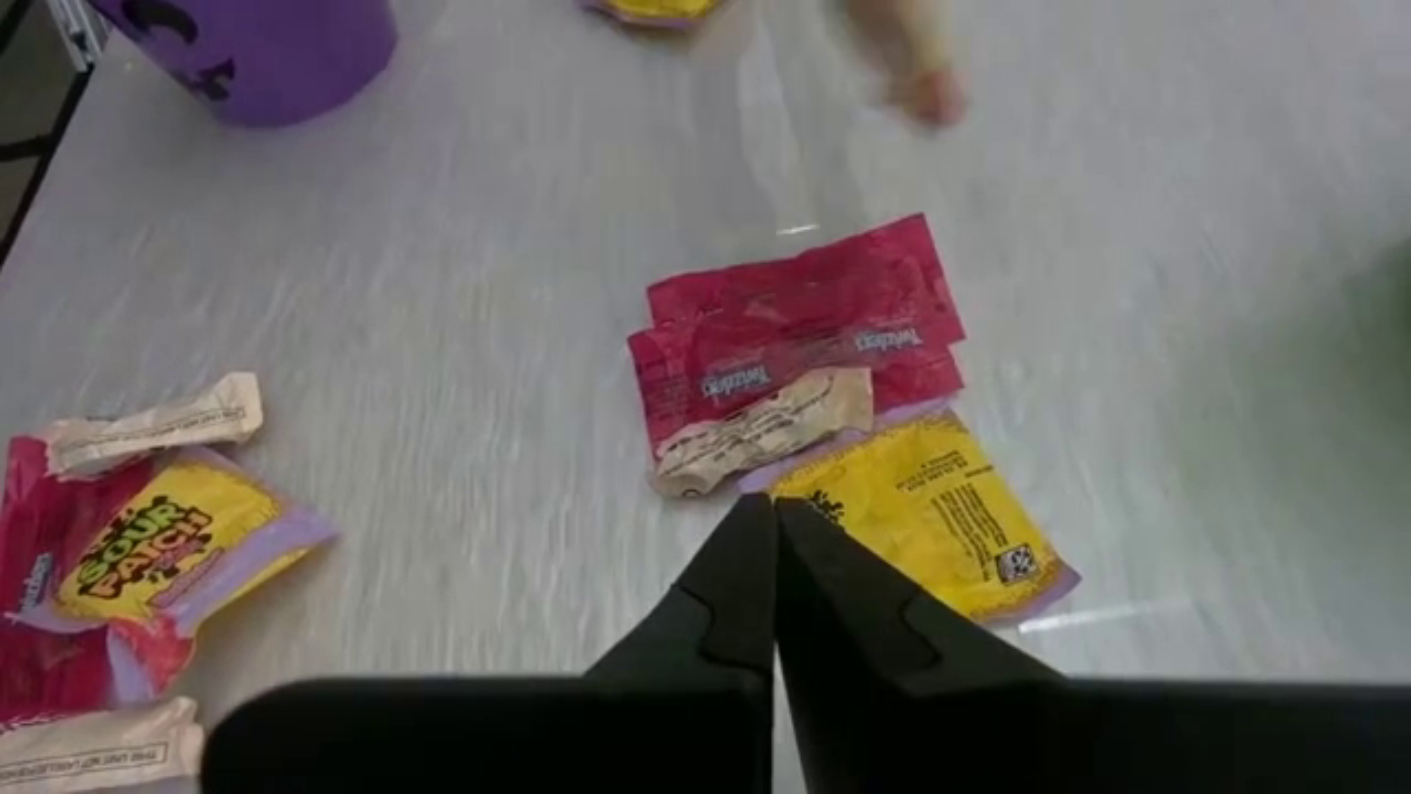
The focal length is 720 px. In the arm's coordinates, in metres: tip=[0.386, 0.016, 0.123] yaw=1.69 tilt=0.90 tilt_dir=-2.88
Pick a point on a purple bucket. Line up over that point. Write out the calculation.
Purple bucket: pixel (272, 58)
Where the gripper would land: (814, 663)
Error right in the picture ≈ -0.230 m
Error up in the picture ≈ 0.266 m
Picture right, in the arm's axes = (cos(yaw), sin(yaw)) = (cos(1.69), sin(1.69)) = (-0.119, 0.993)
Picture up, in the arm's axes = (-sin(yaw), cos(yaw)) = (-0.993, -0.119)
Move = error right × picture right + error up × picture up = -0.230 × (-0.119, 0.993) + 0.266 × (-0.993, -0.119) = (-0.237, -0.260) m
New position = tip + move = (0.386, 0.016) + (-0.237, -0.260) = (0.149, -0.244) m
Length of the move = √((-0.237)² + (-0.260)²) = 0.352 m
Lined up already (within 0.02 m)? 0.352 ≥ 0.02, so no
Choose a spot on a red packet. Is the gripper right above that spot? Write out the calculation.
Red packet: pixel (717, 362)
Where the gripper would land: (814, 663)
Error right in the picture ≈ -0.027 m
Error up in the picture ≈ 0.103 m
Picture right, in the arm's axes = (cos(yaw), sin(yaw)) = (cos(1.69), sin(1.69)) = (-0.119, 0.993)
Picture up, in the arm's axes = (-sin(yaw), cos(yaw)) = (-0.993, -0.119)
Move = error right × picture right + error up × picture up = -0.027 × (-0.119, 0.993) + 0.103 × (-0.993, -0.119) = (-0.099, -0.039) m
New position = tip + move = (0.386, 0.016) + (-0.099, -0.039) = (0.287, -0.023) m
Length of the move = √((-0.099)² + (-0.039)²) = 0.106 m
Lined up (within 0.02 m)? 0.106 ≥ 0.02, so no
